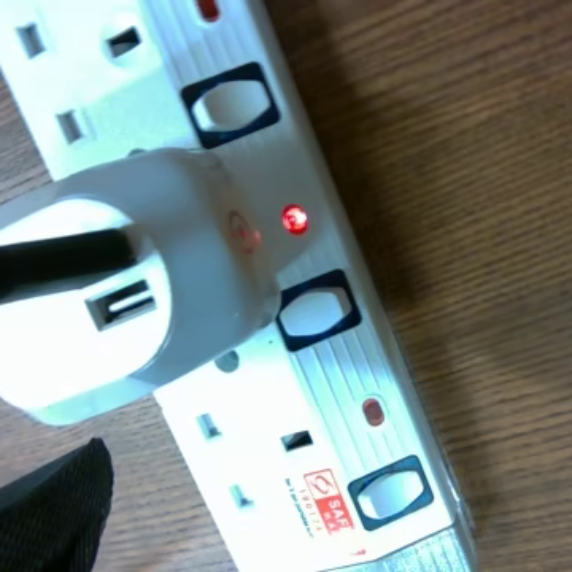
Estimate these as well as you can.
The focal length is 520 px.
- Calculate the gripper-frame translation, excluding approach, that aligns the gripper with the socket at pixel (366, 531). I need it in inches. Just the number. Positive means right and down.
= (0.1, 1.9)
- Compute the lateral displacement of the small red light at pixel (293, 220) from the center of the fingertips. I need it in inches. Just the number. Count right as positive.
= -0.7
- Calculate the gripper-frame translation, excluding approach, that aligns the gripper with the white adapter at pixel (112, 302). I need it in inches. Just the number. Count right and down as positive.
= (-1.9, -1.0)
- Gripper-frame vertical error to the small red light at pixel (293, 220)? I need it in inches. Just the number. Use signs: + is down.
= -1.3
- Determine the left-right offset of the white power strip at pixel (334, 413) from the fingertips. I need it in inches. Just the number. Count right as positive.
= -0.3
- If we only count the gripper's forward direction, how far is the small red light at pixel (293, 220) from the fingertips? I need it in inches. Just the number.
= 2.0
